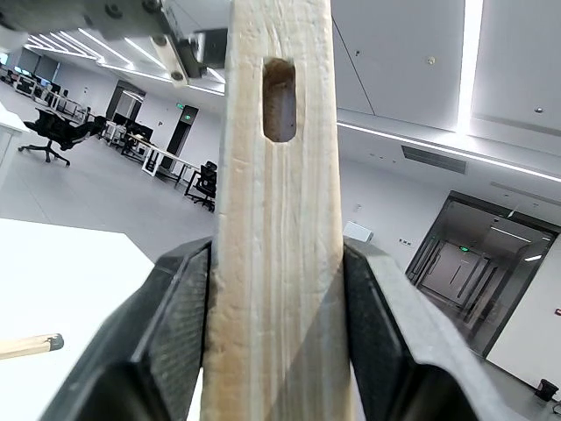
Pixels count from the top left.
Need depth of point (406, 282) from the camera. 6.9 centimetres from the camera.
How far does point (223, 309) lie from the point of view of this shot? Close to 7.8 centimetres.
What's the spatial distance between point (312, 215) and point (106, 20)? ~19.1 centimetres
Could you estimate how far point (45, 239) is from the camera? Approximately 57.6 centimetres.
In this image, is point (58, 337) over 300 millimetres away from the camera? yes
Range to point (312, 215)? That's 8.6 centimetres.
